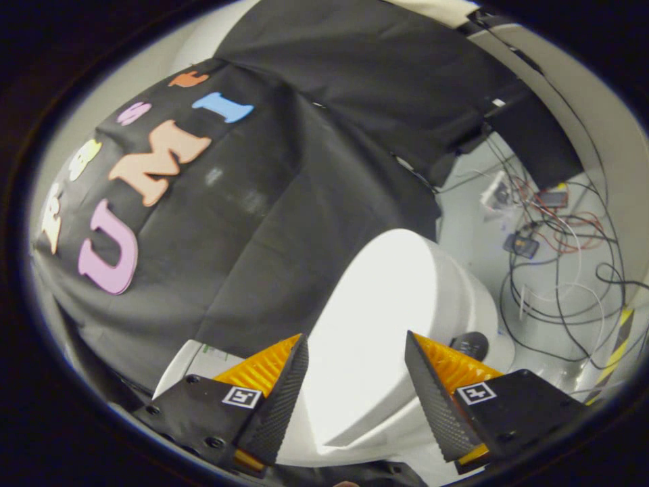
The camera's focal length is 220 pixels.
The depth gap between pixel (532, 205) and the farther pixel (428, 149) is 477 millimetres.
The depth gap between pixel (228, 213) and the farther pixel (402, 211) is 279 millimetres.
The depth gap between pixel (204, 375) and the farther pixel (436, 118) is 466 millimetres.
From the lens, pixel (240, 144) is about 740 millimetres away.
